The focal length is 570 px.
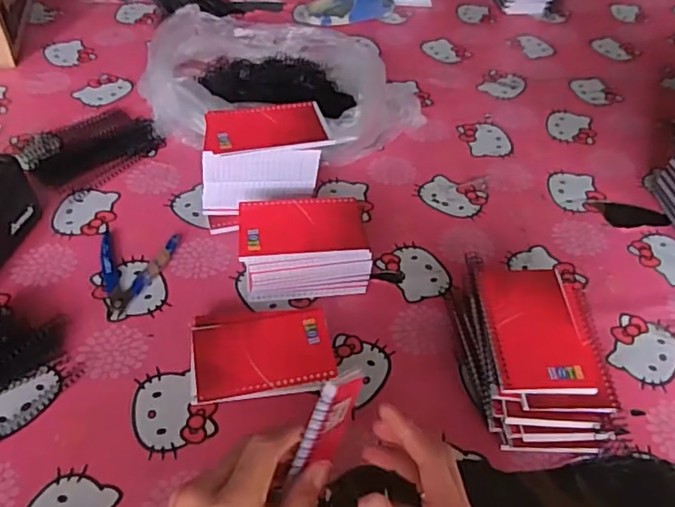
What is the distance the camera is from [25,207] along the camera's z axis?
0.656 meters

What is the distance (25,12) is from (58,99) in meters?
0.309

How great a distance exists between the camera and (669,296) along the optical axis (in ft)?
2.179

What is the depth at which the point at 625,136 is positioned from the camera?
88.4 centimetres

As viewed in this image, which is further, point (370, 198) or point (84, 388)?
point (370, 198)

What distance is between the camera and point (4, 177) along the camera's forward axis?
61.9 cm

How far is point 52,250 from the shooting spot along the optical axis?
664 mm

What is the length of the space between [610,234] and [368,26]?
23.52 inches

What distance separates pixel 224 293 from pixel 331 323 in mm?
125

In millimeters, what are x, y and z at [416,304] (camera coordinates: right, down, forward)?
(88, 56, 635)

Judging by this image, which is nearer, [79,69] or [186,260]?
[186,260]

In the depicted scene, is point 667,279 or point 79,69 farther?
point 79,69

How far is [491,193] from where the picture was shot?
30.09 inches

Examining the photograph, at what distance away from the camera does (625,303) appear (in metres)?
0.654

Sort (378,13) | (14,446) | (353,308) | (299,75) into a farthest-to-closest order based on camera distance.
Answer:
(378,13) > (299,75) > (353,308) > (14,446)

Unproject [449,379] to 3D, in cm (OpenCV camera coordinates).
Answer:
(11.3, 12.7, 57.3)

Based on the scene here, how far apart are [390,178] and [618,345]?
34.6 centimetres

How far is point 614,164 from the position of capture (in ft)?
2.725

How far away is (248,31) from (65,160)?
33.0 centimetres

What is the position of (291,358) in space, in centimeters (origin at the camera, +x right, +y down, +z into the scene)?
(-4.4, 10.1, 54.7)

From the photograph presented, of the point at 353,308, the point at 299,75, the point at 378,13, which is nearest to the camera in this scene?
the point at 353,308

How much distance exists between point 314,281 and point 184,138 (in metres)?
0.316

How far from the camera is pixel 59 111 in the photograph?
0.849 m
